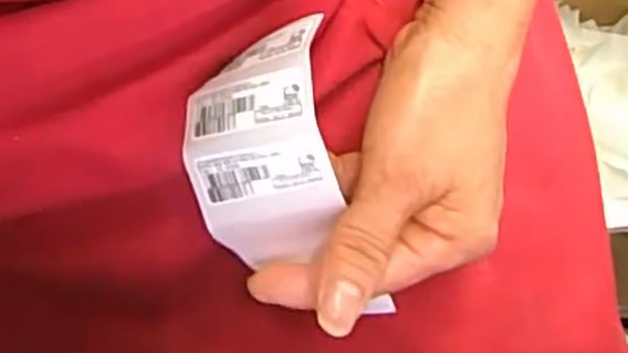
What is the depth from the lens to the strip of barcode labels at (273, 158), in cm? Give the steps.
Opposite edges: (273, 32), (303, 262)
Physical span across the view ≈ 8.5 cm
Apparent span = sqrt((303 - 273)^2 + (262 - 32)^2) = 232 px
Focal length ≈ 830 px
Distance from the camera = focal length * physical span / apparent span = 830 * 8.5 / 232 = 30.4 cm
